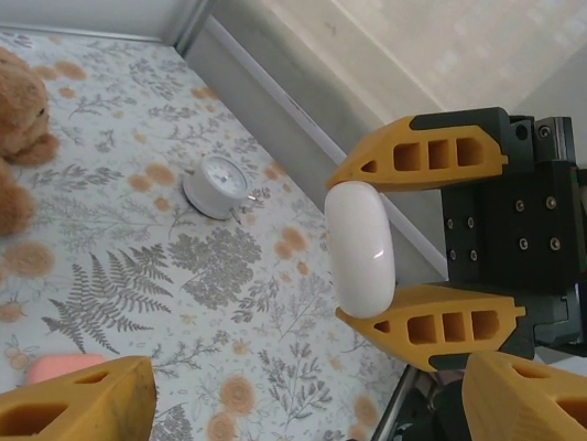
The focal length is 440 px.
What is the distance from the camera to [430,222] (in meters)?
0.810

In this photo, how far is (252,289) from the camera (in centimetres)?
55.2

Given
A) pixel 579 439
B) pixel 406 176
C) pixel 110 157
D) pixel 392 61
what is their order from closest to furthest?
1. pixel 579 439
2. pixel 406 176
3. pixel 110 157
4. pixel 392 61

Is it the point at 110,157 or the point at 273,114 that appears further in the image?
the point at 273,114

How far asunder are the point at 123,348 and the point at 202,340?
0.083 meters

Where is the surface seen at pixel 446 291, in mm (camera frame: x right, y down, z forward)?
(67, 31, 187)

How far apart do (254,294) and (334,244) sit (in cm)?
41.9

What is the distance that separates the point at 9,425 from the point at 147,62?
775 mm

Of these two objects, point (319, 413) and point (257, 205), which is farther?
point (257, 205)

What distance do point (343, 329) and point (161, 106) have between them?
44.2cm

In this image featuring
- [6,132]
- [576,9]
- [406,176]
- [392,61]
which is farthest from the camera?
[392,61]

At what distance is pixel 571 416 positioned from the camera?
76 millimetres

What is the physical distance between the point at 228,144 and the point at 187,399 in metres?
0.442

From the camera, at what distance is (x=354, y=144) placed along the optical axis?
84.0 centimetres

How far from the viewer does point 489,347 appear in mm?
161

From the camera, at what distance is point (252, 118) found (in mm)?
917

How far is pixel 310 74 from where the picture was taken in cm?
84.5

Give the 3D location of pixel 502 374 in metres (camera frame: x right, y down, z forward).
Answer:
(0.041, 0.030, 0.084)

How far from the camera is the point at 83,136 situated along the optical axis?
544 millimetres

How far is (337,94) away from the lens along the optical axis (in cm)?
83.1

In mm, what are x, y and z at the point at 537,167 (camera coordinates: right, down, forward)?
(98, -21, 170)

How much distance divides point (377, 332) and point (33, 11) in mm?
744

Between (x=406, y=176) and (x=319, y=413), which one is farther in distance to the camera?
(x=319, y=413)
